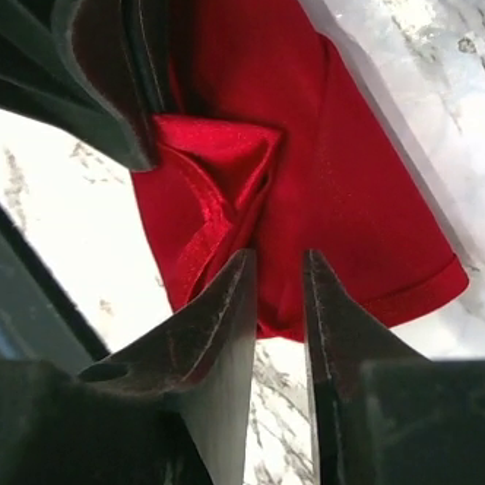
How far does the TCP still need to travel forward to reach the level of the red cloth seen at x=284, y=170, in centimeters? 3.1
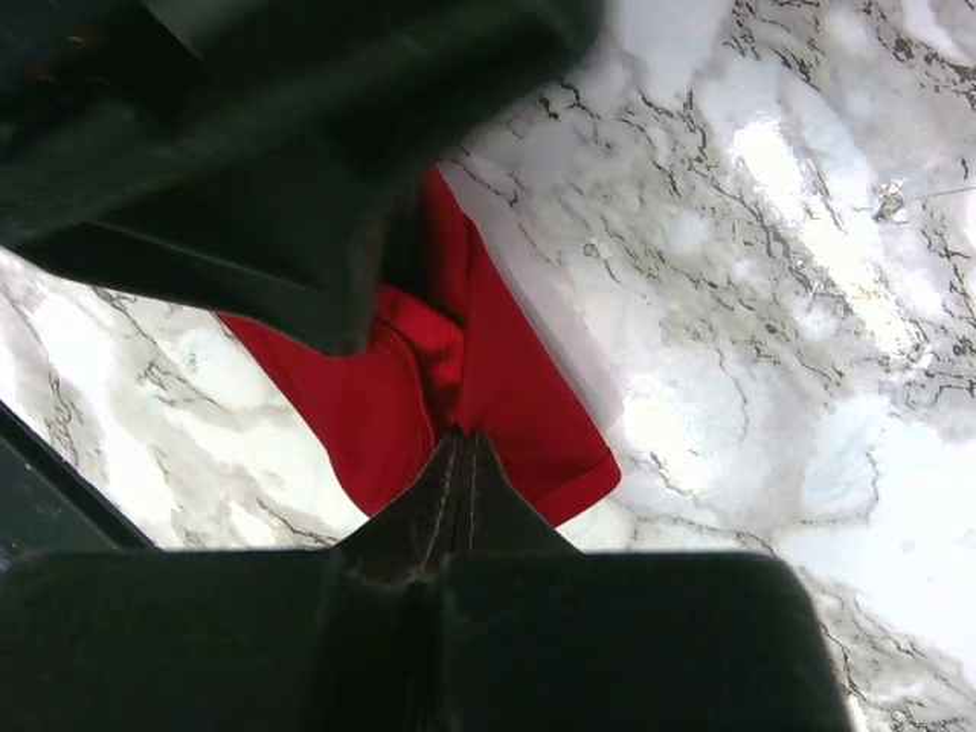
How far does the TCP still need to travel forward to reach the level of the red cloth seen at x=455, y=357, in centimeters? 2.1
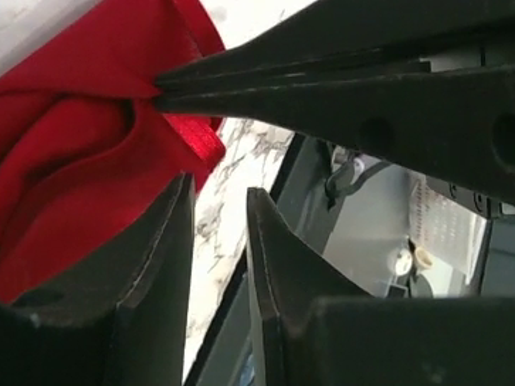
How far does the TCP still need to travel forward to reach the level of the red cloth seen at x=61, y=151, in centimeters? 1.0
